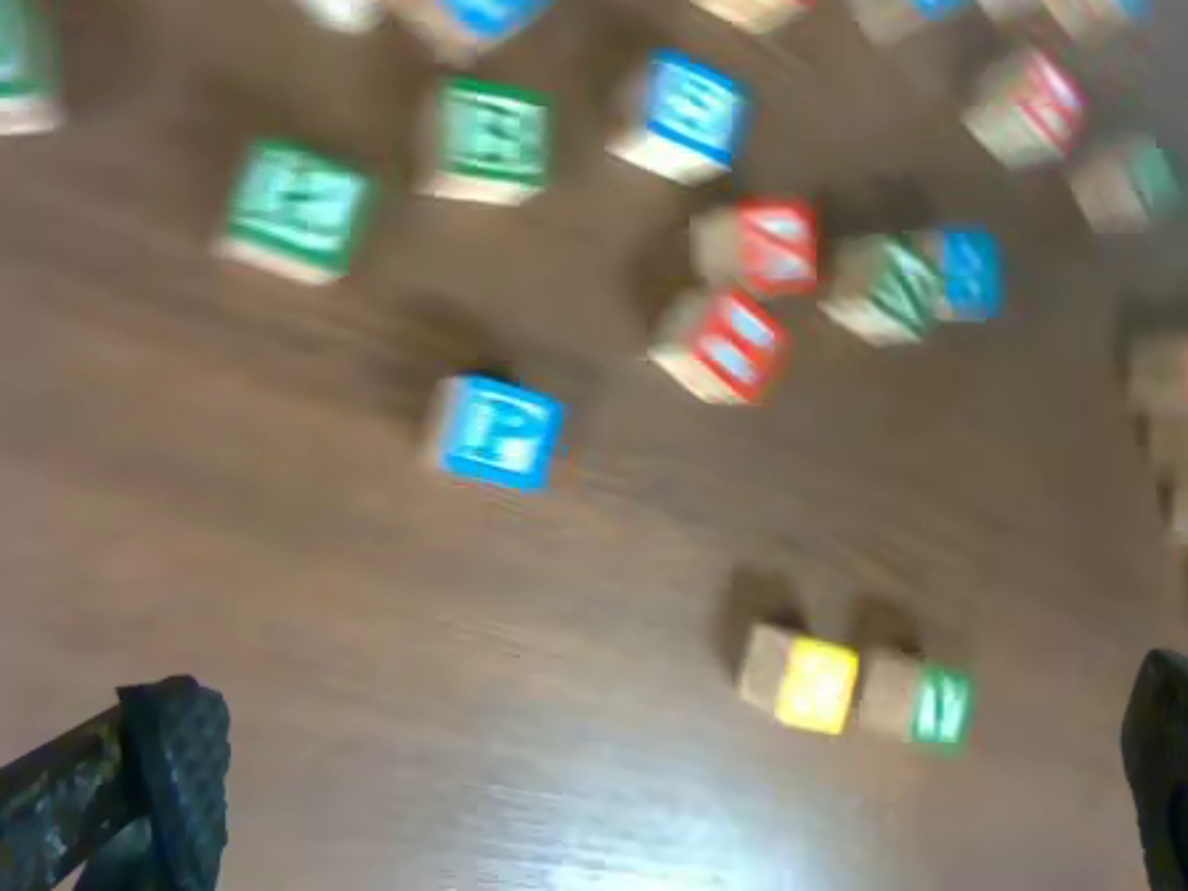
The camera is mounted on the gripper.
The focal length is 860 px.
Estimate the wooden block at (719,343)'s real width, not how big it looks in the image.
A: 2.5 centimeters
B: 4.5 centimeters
B
